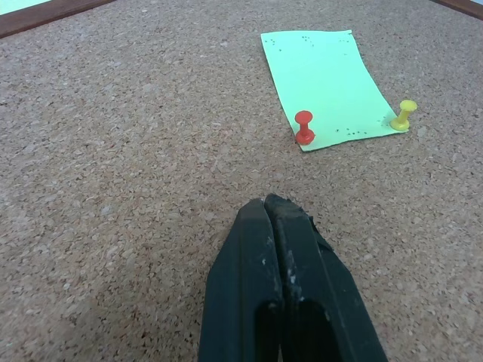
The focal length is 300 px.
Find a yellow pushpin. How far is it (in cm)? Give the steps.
Pixel: (405, 115)
Edge pixels: (397, 129), (411, 100)
Size in pixels = sqrt((411 - 397)^2 + (129 - 100)^2) = 32 px
Real size ≈ 1.3 cm
Distance = focal length * real size / size in pixels = 300 * 1.3 / 32 = 12.2 cm
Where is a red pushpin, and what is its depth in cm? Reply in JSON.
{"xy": [303, 127], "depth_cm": 11.8}
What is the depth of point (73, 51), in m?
0.150
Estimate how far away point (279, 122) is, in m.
0.132
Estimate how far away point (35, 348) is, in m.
0.078
